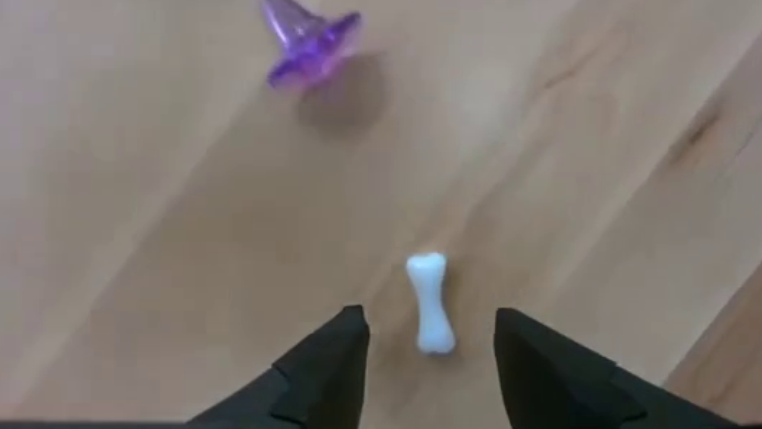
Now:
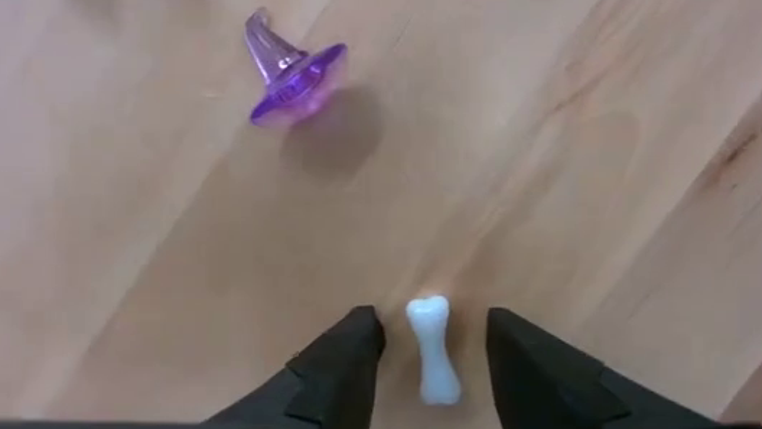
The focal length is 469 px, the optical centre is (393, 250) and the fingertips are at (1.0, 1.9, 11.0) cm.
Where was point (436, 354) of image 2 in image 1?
[433, 306]
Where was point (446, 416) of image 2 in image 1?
[441, 364]
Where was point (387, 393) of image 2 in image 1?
[386, 341]
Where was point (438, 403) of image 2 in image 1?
[433, 352]
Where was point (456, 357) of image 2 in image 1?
[448, 311]
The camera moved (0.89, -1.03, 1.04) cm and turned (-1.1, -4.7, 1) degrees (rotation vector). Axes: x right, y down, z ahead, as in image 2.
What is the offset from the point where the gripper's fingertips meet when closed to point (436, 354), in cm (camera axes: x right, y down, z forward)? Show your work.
Match in image 1: (433, 306)
Lens distortion: small
Without the rotation = (433, 306) rotated by (1.1, 4.7, -1) degrees = (473, 296)
Disparity in y = 296 - 354 = -58 px
Pixels from centre = 296 - 250 = 46 px
Depth = (focal length * move down - pixels from centre * move ahead) / disparity = (469 * (-1.03) - 46 * 1.04) / (-58) = (-483.07 - 47.84) / (-58) = -530.91 / (-58) = 9.2 cm
Right of the camera = (x - centre x) * depth / focal length = (436 - 393) * 9.2 / 469 = 0.8 cm
Down from the camera = (y - centre y) * depth / focal length = (354 - 250) * 9.2 / 469 = 2.0 cm
Offset = (right, down, depth) - fingertips = (0.8, 2.0, 9.2) - (1.0, 1.9, 11.0) = (-0.2, 0.1, -1.8) cm
Between the fingers? yes
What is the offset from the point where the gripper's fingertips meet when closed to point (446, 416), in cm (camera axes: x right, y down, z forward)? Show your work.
Match in image 1: (441, 364)
Lens distortion: small
Without the rotation = (441, 364) rotated by (1.1, 4.7, -1) degrees = (482, 355)
Disparity in y = 355 - 416 = -61 px
Pixels from centre = 355 - 250 = 105 px
Depth = (focal length * move down - pixels from centre * move ahead) / disparity = (469 * (-1.03) - 105 * 1.04) / (-61) = (-483.07 - 109.2) / (-61) = -592.27 / (-61) = 9.7 cm
Right of the camera = (x - centre x) * depth / focal length = (446 - 393) * 9.7 / 469 = 1.1 cm
Down from the camera = (y - centre y) * depth / focal length = (416 - 250) * 9.7 / 469 = 3.4 cm
Offset = (right, down, depth) - fingertips = (1.1, 3.4, 9.7) - (1.0, 1.9, 11.0) = (0.1, 1.5, -1.3) cm
Between the fingers? maybe
